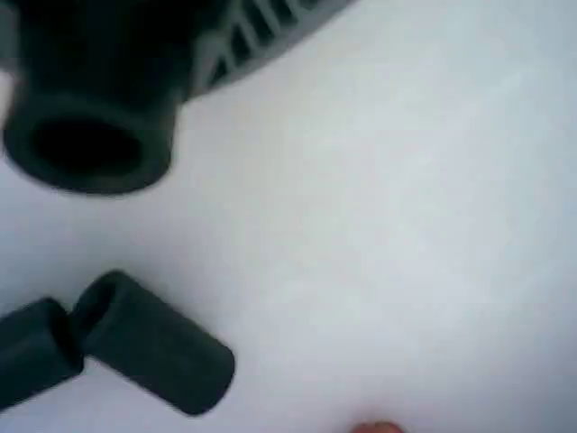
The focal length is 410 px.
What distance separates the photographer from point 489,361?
0.518ft

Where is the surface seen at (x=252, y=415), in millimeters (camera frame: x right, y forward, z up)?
(-12, 160, -80)

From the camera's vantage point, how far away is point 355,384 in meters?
0.16

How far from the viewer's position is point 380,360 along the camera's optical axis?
16.3 centimetres

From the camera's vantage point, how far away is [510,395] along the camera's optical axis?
151mm

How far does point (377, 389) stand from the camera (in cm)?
15.9

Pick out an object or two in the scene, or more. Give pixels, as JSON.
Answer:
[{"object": "black sleeve", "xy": [90, 136]}]

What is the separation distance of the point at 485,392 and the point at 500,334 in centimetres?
2.4

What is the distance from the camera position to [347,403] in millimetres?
157

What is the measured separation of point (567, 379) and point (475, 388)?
34 millimetres

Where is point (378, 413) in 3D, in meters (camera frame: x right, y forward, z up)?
(0.036, 0.154, -0.076)

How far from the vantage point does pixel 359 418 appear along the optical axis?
155 millimetres

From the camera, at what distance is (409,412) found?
0.15 m
